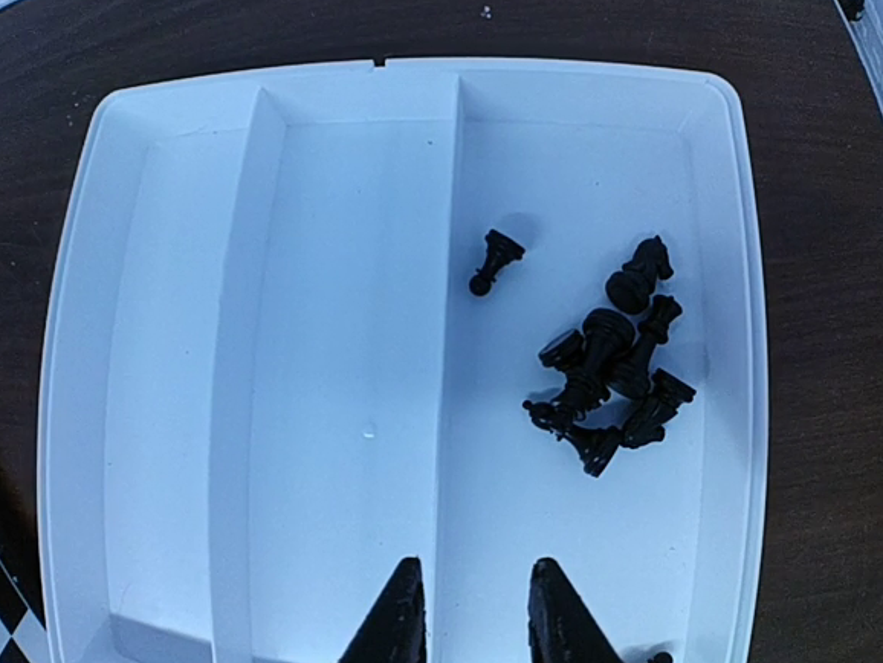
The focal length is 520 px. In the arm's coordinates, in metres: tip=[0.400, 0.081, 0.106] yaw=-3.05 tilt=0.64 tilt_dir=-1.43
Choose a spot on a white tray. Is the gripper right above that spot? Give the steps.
White tray: pixel (80, 327)
Where the gripper would land: (488, 510)
Gap right in the picture ~ -0.169 m
Gap up in the picture ~ 0.068 m
Picture right, in the arm's axes = (cos(yaw), sin(yaw)) = (cos(-3.05), sin(-3.05)) = (-0.996, -0.091)
Picture up, in the arm's axes = (-sin(yaw), cos(yaw)) = (0.091, -0.996)
Move = gap right * picture right + gap up * picture up = -0.169 * (-0.996, -0.091) + 0.068 * (0.091, -0.996) = (0.175, -0.052) m
Goal = tip + move = (0.400, 0.081) + (0.175, -0.052) = (0.575, 0.029) m
Distance to move = sqrt(0.175**2 + (-0.052)**2) = 0.183 m
Lined up (within 0.02 m)? 0.183 >= 0.02, so no
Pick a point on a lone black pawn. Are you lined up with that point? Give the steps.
Lone black pawn: pixel (495, 263)
Where the gripper would land: (488, 510)
Gap right in the picture ~ 0.005 m
Gap up in the picture ~ 0.091 m
Picture right, in the arm's axes = (cos(yaw), sin(yaw)) = (cos(-3.05), sin(-3.05)) = (-0.996, -0.091)
Picture up, in the arm's axes = (-sin(yaw), cos(yaw)) = (0.091, -0.996)
Move = gap right * picture right + gap up * picture up = 0.005 * (-0.996, -0.091) + 0.091 * (0.091, -0.996) = (0.003, -0.091) m
Goal = tip + move = (0.400, 0.081) + (0.003, -0.091) = (0.403, -0.010) m
Distance to move = sqrt(0.003**2 + (-0.091)**2) = 0.091 m
Lined up (within 0.02 m)? 0.091 >= 0.02, so no
